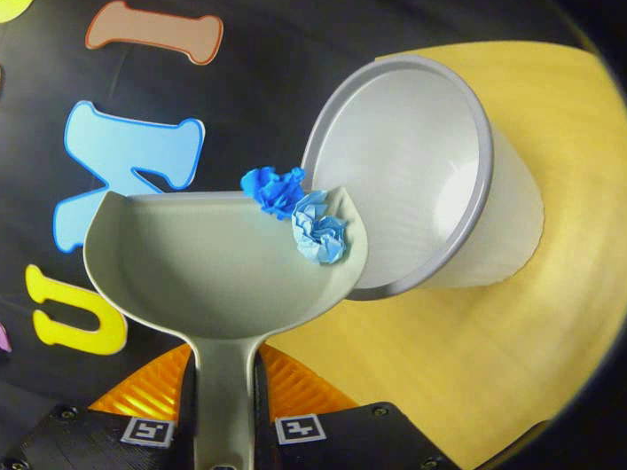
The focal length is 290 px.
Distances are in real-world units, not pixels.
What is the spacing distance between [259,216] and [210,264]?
47 millimetres

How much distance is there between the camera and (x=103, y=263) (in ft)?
0.422

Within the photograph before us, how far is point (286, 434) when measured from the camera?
0.065m

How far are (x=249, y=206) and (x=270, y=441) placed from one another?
0.501ft

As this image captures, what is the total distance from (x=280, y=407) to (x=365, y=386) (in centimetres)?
42.5

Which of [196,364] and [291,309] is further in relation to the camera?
[291,309]

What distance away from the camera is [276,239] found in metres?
0.177

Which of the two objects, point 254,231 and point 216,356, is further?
point 254,231

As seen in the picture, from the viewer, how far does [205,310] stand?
0.473ft

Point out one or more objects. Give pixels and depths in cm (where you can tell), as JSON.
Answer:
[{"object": "bin", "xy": [432, 179]}, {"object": "dustpan", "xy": [219, 268], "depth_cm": 15.9}]

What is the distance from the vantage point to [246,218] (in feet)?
0.588

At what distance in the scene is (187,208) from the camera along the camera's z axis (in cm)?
17.3

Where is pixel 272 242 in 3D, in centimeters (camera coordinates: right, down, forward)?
(-2.4, 0.5, 17.6)

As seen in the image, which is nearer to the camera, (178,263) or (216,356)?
(216,356)

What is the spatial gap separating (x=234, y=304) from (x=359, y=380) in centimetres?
40.6

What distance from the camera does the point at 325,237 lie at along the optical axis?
173mm

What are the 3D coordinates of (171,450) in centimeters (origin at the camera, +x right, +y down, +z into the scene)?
(-3.0, 6.5, 4.9)

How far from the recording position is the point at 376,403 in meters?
0.081
